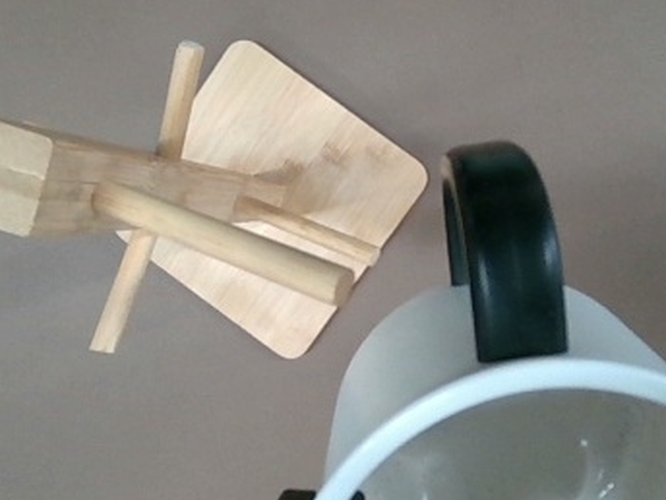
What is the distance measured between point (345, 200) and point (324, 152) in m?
0.035

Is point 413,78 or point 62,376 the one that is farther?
point 62,376

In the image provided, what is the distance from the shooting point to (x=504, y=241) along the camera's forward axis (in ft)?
0.413

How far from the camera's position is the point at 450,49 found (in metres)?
0.501

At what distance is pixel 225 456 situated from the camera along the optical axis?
1.746ft

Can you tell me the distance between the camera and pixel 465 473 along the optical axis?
0.208 m

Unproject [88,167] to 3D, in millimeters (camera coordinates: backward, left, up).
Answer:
(-204, 65, 22)

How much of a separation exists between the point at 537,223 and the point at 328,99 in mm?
389

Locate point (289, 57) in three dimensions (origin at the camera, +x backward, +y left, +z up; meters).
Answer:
(-0.514, 0.029, 0.130)

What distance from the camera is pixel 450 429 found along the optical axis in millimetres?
207

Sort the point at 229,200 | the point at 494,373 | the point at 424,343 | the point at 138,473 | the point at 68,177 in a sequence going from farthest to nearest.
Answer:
1. the point at 138,473
2. the point at 229,200
3. the point at 68,177
4. the point at 424,343
5. the point at 494,373

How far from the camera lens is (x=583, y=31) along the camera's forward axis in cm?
49.1

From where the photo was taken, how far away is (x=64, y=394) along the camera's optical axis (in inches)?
21.38

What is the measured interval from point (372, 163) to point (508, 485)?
32.0 cm

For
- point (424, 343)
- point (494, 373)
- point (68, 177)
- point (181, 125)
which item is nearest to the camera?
point (494, 373)

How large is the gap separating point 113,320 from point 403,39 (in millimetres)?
299

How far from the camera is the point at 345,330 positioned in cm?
51.8

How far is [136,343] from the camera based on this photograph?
53.6cm

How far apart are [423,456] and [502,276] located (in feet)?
0.330

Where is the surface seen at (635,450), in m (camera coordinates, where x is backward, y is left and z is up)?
(-0.193, -0.080, -0.053)

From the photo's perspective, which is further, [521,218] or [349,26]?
[349,26]

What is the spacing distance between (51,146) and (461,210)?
0.351ft

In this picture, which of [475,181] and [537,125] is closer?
[475,181]
